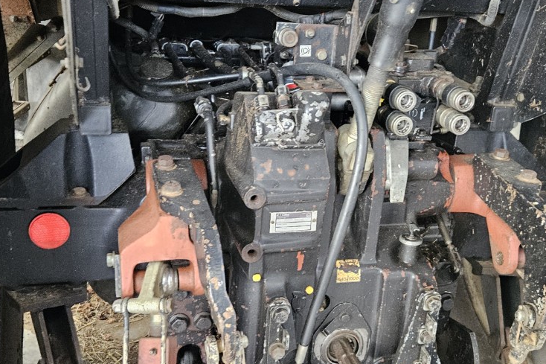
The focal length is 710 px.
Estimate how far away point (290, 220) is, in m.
1.398
